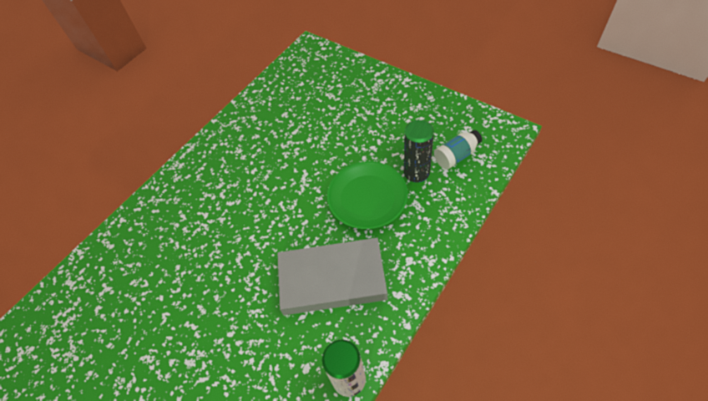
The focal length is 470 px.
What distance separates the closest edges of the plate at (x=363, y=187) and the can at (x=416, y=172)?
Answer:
~0.4 inches
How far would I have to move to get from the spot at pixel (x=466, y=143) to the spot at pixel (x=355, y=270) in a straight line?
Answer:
~13.4 inches
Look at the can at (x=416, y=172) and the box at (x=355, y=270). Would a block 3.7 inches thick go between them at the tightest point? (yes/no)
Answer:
yes
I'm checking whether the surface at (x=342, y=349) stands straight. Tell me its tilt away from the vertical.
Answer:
~90°
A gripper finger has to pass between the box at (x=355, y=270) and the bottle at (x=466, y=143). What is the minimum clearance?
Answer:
~8.4 inches
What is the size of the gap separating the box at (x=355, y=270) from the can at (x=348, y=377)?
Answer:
~3.7 inches
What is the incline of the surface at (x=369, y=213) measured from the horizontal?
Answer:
~0°
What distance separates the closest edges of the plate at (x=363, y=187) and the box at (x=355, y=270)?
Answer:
~1.1 inches
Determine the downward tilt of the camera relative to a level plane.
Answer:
~57°
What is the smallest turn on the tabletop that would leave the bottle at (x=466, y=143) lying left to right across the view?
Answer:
~36°
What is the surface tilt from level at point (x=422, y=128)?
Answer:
~0°
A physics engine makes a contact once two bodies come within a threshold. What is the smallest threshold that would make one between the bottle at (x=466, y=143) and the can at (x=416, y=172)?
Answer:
~0.9 inches
